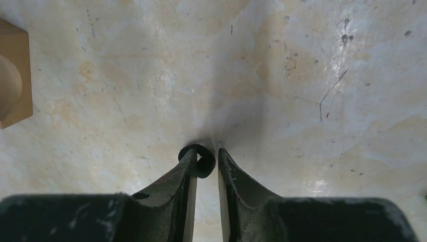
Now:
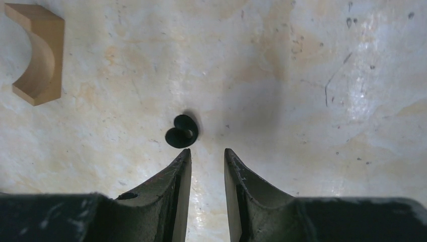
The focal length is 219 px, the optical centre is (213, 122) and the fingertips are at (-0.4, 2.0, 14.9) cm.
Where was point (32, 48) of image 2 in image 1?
out of view
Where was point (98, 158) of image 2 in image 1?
[82, 174]
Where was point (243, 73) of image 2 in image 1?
[234, 90]
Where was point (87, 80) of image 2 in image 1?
[62, 97]
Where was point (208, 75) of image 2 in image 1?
[197, 92]
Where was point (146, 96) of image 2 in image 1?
[130, 113]
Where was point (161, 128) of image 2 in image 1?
[149, 144]
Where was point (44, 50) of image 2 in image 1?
[7, 67]
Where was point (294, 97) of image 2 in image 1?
[288, 113]
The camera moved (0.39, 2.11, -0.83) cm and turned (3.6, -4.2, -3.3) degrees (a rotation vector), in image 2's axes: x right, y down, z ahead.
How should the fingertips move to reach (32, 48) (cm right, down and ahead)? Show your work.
Same point in image 1: out of view, so can't triangulate
Estimated depth ≈ 18.1 cm
Right of the camera ≈ -15.2 cm
Down from the camera ≈ -6.3 cm
From the fingertips = (right, down, depth) − fingertips = (-15.2, -6.3, 18.1) − (-0.4, 2.0, 14.9) = (-14.8, -8.3, 3.2) cm
If I closed now, would that point be between the fingertips? no
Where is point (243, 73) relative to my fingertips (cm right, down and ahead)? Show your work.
Same point in image 1: (234, 90)
Lens distortion: small
Corrected for the turn = (234, 90) rotated by (-3.6, 4.2, 3.3) degrees = (252, 105)
Shift in y = 105 − 73 = 32 px
Pixels from centre = 105 − 122 = -17 px
Depth = (focal length × move down − pixels from centre × move ahead) ÷ shift = (219 × 2.11 − (-17) × (-0.83)) ÷ 32 = (462.09 − 14.11) ÷ 32 = 447.98 ÷ 32 = 14.0 cm
Right of the camera = (x − centre x) × depth ÷ focal length = (243 − 213) × 14.0 ÷ 219 = 1.9 cm
Down from the camera = (y − centre y) × depth ÷ focal length = (73 − 122) × 14.0 ÷ 219 = -3.1 cm
From the fingertips = (right, down, depth) − fingertips = (1.9, -3.1, 14.0) − (-0.4, 2.0, 14.9) = (2.3, -5.1, -0.9) cm
If I closed now, would that point be between the fingertips? no
